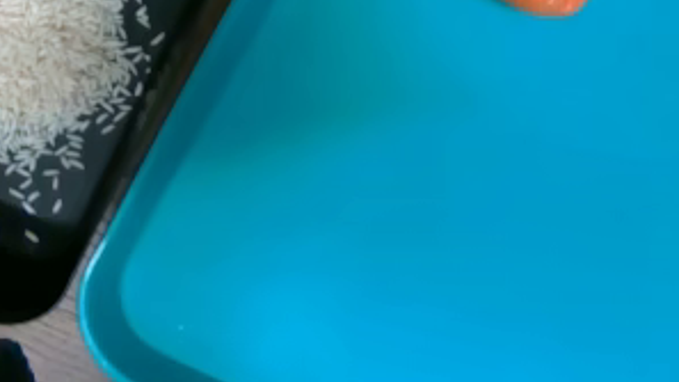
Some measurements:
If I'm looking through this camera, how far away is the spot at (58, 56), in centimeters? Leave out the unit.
29.0

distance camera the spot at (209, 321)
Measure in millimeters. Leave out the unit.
340

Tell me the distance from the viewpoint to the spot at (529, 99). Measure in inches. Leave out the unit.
12.2

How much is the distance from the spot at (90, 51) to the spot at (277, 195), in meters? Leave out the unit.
0.096

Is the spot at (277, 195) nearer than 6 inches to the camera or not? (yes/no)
No.

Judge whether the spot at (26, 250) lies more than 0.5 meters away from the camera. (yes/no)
No.

